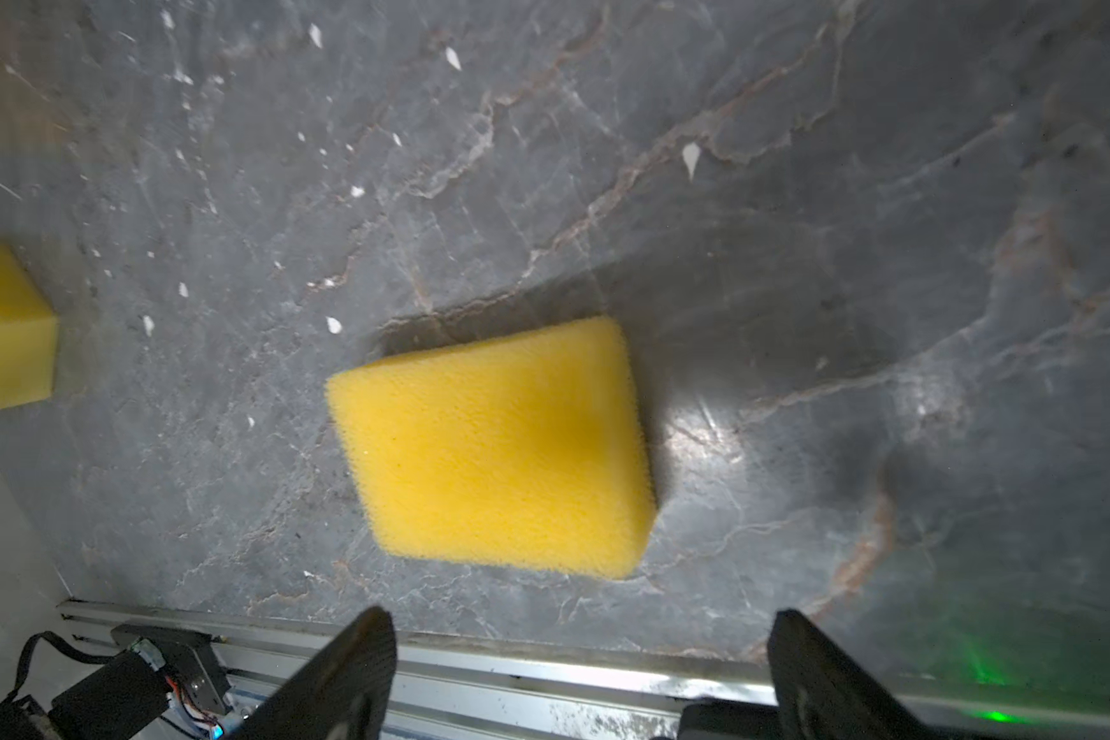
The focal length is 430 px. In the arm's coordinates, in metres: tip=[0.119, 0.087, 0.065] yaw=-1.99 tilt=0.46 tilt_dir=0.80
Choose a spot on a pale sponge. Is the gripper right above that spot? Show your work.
Pale sponge: pixel (494, 444)
Spot straight below the gripper: (630, 532)
Gap right in the picture ≈ -0.044 m
Gap up in the picture ≈ 0.019 m
Picture right, in the arm's axes = (cos(yaw), sin(yaw)) = (cos(-1.99), sin(-1.99)) = (-0.407, -0.913)
Picture up, in the arm's axes = (-sin(yaw), cos(yaw)) = (0.913, -0.407)
Move = gap right × picture right + gap up × picture up = -0.044 × (-0.407, -0.913) + 0.019 × (0.913, -0.407) = (0.035, 0.032) m
Target = tip + move = (0.119, 0.087) + (0.035, 0.032) = (0.154, 0.119) m
Length of the move = √(0.035² + 0.032²) = 0.047 m
Lined up (within 0.02 m)? 0.047 ≥ 0.02, so no
